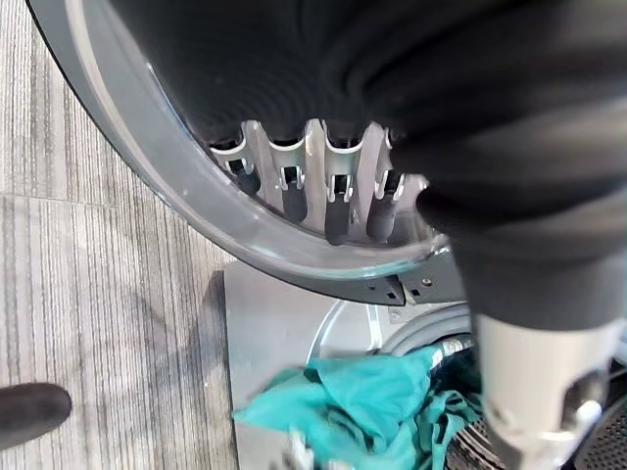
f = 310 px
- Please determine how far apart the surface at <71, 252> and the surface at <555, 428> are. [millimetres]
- around 590 mm
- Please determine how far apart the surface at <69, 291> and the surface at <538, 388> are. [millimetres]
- around 574 mm
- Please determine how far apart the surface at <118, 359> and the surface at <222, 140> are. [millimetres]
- around 517 mm
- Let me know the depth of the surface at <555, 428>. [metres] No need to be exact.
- around 0.09 m
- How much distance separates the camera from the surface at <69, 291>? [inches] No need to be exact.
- around 18 in
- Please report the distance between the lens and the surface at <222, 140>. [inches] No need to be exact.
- around 5 in
